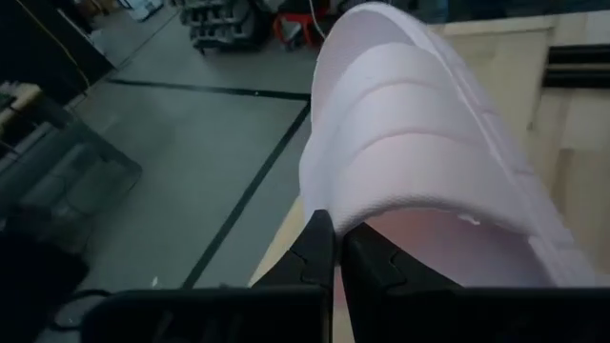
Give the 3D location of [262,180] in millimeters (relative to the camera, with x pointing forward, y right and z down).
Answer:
(1828, -264, 38)

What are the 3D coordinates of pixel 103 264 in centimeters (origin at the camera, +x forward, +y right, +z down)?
(191.3, -127.6, 56.6)

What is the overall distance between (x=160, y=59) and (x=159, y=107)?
1.118 metres

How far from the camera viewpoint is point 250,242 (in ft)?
5.237

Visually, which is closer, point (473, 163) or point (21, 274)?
point (473, 163)

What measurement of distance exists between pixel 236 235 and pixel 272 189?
32.0 cm

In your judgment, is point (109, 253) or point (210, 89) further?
point (210, 89)

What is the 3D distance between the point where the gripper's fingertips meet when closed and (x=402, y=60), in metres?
0.075

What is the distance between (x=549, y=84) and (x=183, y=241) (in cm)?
178.1

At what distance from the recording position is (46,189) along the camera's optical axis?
2147 mm

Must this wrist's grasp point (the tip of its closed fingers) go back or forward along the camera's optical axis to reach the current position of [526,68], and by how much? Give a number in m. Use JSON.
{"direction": "forward", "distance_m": 0.380}

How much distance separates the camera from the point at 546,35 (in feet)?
1.694

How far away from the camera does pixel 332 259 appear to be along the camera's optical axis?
0.071m

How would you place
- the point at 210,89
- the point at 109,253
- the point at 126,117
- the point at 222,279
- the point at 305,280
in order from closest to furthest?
the point at 305,280 → the point at 222,279 → the point at 109,253 → the point at 210,89 → the point at 126,117

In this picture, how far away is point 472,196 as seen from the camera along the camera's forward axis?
8.8 cm

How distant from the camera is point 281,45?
2.722 meters

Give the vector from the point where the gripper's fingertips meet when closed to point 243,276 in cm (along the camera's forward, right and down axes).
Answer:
(138.0, -31.8, 47.8)

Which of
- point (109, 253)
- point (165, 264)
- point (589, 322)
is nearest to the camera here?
point (589, 322)

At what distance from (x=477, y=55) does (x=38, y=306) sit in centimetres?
236.0

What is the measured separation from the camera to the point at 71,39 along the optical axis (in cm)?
359.5

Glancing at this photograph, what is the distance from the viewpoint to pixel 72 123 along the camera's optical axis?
2022 mm

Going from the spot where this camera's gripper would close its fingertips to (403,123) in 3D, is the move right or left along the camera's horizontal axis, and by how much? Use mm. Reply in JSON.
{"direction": "right", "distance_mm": 23}

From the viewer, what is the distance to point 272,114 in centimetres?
217.2

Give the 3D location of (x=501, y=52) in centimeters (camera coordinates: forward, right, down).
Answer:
(53.0, 33.8, -21.0)

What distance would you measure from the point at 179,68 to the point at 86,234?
1.948m

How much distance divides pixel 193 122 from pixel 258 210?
1230 millimetres
